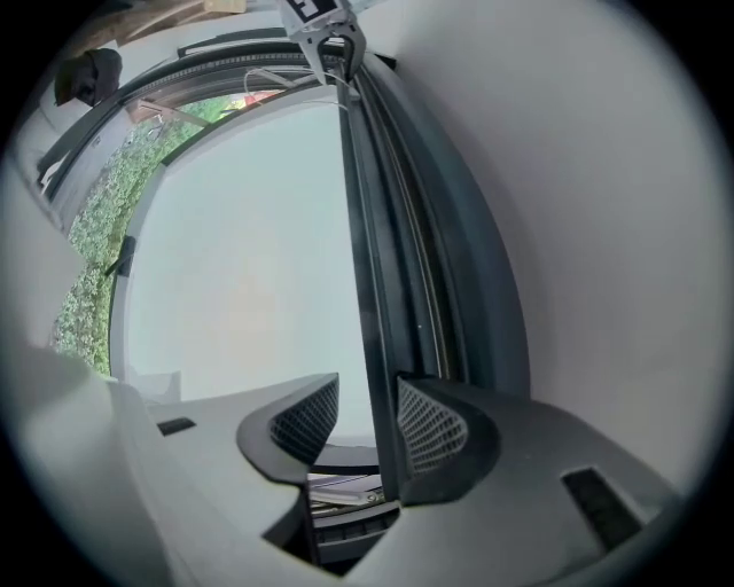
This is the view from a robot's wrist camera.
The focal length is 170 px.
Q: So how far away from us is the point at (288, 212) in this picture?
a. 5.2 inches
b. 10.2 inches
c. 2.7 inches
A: b
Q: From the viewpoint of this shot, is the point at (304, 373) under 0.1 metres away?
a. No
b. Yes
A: a
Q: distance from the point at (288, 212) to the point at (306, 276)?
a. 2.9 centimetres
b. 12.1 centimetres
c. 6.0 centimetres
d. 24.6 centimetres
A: b
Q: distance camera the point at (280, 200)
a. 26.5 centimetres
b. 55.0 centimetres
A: a
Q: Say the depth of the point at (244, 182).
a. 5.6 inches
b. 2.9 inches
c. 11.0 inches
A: c
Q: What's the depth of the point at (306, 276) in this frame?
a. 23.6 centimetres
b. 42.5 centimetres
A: a
